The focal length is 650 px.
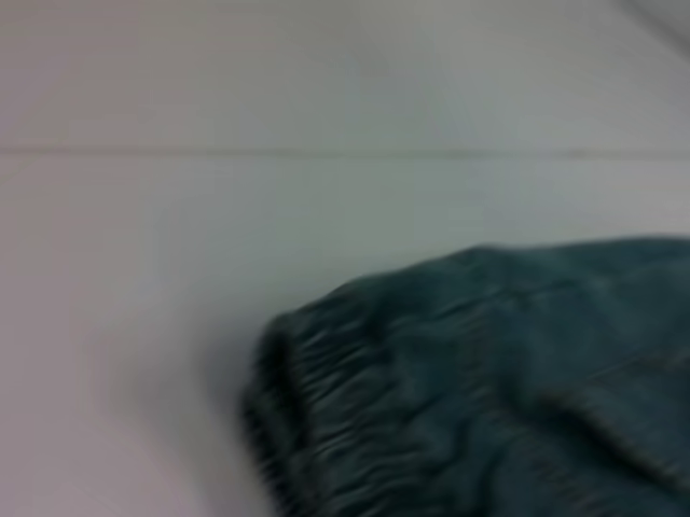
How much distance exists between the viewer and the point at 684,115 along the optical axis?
731mm

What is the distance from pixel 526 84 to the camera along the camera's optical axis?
2.091 feet

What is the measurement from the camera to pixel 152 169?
0.358 m

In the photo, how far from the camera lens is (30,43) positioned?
0.404m

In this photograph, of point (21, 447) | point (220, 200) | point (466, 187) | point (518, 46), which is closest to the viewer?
point (21, 447)

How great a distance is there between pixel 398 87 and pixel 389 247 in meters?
0.205

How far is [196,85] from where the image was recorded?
1.426 ft

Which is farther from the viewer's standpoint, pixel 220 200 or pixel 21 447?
pixel 220 200

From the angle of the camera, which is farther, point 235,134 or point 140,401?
point 235,134

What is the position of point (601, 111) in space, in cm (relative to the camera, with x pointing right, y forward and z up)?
(26.0, 65.5, 14.9)

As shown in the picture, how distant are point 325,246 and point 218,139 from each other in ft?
0.328

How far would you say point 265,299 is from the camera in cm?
31.9

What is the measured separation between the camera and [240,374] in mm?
283

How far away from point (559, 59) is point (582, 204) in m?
0.288

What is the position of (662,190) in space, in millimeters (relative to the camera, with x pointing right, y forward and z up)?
(279, 571, 62)

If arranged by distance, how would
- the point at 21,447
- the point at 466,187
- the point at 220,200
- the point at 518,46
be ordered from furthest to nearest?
the point at 518,46
the point at 466,187
the point at 220,200
the point at 21,447

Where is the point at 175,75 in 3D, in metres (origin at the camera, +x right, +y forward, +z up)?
(-0.107, 0.433, 0.122)

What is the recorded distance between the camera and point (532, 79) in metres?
0.655

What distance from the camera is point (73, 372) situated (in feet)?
0.843

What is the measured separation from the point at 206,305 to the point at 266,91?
211 millimetres

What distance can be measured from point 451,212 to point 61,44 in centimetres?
26.8
